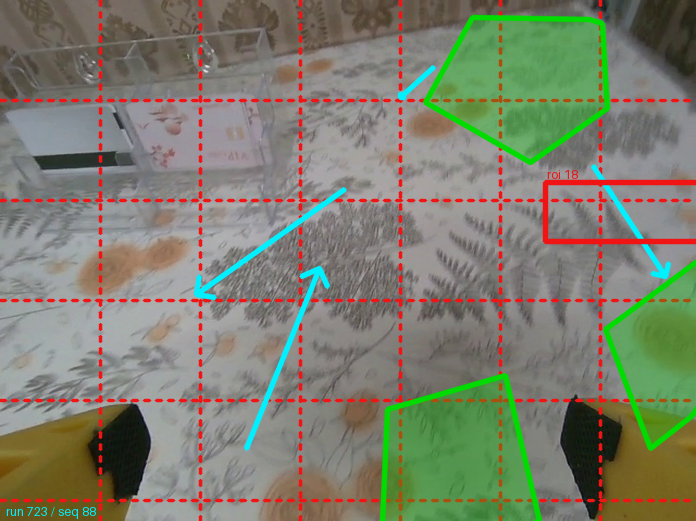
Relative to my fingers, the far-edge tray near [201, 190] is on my left.
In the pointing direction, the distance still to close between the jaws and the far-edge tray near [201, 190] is twenty-seven centimetres.
